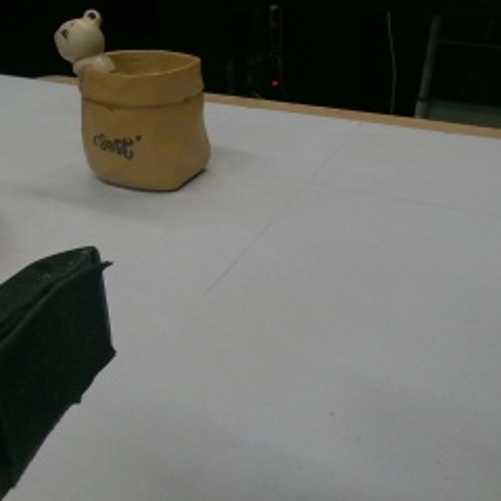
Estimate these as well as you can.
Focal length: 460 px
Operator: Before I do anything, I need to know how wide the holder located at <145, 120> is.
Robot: 7.7 centimeters
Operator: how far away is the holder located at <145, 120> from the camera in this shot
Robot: 27.6 centimeters
